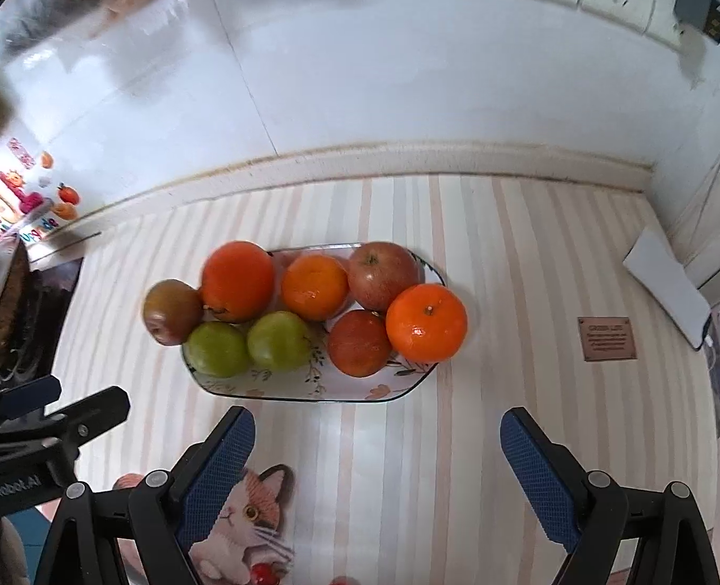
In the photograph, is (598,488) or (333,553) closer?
(598,488)

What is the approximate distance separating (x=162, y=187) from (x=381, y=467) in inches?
19.42

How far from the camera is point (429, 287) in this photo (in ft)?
0.800

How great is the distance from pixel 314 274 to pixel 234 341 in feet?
0.305

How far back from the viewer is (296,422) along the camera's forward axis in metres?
0.281

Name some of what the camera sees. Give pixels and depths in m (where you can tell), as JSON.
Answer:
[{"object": "flowered oblong plate", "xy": [315, 386], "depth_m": 0.278}, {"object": "brownish pear-like fruit", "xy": [172, 312], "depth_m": 0.263}, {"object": "white folded cloth", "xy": [666, 290]}, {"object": "small brown label", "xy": [608, 339], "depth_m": 0.266}, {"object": "mandarin", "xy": [425, 322], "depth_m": 0.229}, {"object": "big orange", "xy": [237, 280], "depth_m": 0.276}]

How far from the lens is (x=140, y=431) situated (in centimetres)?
29.7

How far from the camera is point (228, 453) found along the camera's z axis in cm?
8.6

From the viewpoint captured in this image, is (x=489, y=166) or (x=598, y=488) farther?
(x=489, y=166)

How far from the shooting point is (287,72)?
0.289m

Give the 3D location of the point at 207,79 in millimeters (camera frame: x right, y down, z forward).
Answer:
(-174, -245, 285)

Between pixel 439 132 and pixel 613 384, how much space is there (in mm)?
341

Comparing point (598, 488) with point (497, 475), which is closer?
point (598, 488)

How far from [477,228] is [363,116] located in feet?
0.607

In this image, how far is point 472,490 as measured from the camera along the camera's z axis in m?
0.229

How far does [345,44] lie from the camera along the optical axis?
0.258 meters

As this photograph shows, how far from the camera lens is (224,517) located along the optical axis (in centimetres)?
24.3

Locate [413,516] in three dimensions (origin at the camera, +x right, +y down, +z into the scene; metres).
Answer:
(0.044, 0.188, 0.226)
